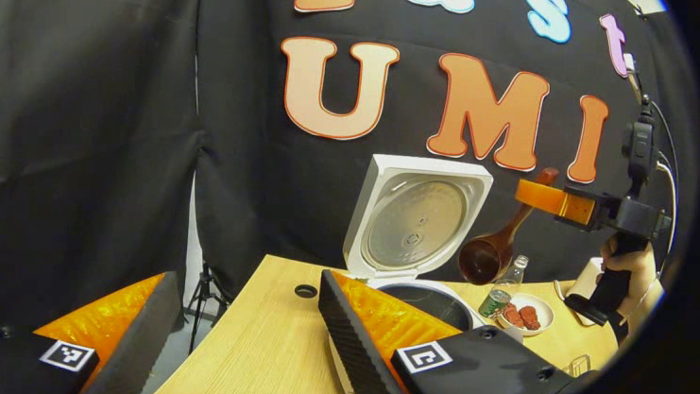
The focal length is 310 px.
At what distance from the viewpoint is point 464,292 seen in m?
0.721

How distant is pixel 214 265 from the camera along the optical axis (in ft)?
3.337

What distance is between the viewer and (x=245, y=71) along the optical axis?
729 millimetres

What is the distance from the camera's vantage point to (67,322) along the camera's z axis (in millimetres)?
67

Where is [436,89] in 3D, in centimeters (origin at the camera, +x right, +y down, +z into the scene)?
(23.5, -28.7, 69.8)

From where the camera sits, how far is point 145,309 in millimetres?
96

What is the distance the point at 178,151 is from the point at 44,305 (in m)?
0.575

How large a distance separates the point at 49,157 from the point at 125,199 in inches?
9.65

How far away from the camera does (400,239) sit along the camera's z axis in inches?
17.71

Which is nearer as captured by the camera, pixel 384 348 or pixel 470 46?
pixel 384 348

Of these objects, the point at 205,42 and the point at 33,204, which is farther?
the point at 205,42

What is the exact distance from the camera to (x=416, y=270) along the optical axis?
0.487 m

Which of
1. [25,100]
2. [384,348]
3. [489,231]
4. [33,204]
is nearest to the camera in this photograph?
[384,348]

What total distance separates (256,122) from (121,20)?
0.494 meters

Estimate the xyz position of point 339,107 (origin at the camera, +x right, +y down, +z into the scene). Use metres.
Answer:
(-0.019, -0.253, 0.732)

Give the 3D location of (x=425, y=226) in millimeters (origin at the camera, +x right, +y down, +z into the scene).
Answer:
(115, 51, 445)

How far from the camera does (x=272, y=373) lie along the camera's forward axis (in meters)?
0.430

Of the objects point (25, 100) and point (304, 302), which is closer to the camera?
point (25, 100)

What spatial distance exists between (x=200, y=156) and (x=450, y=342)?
0.899 meters

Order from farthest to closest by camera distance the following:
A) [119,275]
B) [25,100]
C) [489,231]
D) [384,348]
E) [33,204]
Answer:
[489,231]
[119,275]
[33,204]
[25,100]
[384,348]

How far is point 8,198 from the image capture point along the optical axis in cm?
24.0

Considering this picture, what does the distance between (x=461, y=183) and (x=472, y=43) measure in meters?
0.502

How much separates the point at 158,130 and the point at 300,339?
2.073ft
